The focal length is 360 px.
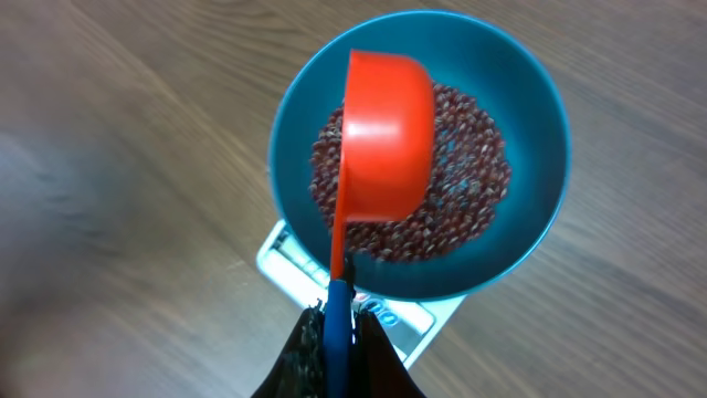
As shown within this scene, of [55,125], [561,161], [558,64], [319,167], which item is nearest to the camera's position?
[561,161]

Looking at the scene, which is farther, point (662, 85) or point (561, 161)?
point (662, 85)

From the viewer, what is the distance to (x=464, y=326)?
0.916ft

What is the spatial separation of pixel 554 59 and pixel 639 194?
0.12 metres

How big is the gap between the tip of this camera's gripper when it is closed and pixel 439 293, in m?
0.11

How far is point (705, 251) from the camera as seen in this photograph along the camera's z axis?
249 millimetres

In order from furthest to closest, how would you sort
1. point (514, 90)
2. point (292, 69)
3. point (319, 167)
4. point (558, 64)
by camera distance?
point (292, 69) > point (558, 64) > point (319, 167) > point (514, 90)

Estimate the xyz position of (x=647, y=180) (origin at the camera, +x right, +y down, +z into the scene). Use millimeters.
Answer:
(219, -12, 262)

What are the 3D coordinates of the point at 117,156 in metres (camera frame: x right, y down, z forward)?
(-0.245, -0.043, 0.374)

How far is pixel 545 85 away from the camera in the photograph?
0.617 ft

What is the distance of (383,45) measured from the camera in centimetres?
23.1

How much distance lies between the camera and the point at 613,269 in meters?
0.26

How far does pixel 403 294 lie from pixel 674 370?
210 mm

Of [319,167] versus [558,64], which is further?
[558,64]

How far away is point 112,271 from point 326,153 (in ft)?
0.89

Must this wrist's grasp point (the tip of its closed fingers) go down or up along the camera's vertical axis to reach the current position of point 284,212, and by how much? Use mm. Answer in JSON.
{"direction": "up", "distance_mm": 26}

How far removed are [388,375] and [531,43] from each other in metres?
0.31

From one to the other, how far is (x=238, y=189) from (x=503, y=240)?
234 mm

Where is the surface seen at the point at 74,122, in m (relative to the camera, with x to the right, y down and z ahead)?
(-0.306, -0.083, 0.394)

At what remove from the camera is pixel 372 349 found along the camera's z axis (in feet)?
0.23

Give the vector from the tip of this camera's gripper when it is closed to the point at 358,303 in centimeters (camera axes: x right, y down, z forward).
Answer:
(0.7, 4.8, 18.7)

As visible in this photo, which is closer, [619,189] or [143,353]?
[619,189]

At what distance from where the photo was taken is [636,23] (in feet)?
0.90

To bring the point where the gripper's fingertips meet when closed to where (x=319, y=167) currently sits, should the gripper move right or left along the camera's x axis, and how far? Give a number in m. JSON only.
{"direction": "left", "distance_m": 0.021}

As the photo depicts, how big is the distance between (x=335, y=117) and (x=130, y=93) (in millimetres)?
260

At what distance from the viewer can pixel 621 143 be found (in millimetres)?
268

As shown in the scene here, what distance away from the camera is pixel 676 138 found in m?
0.26
